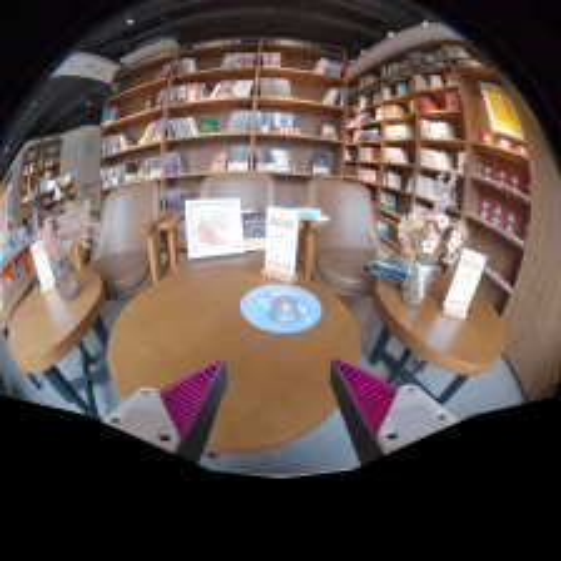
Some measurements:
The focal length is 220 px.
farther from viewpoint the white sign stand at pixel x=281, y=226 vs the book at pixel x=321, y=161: book
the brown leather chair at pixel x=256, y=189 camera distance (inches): 45.9
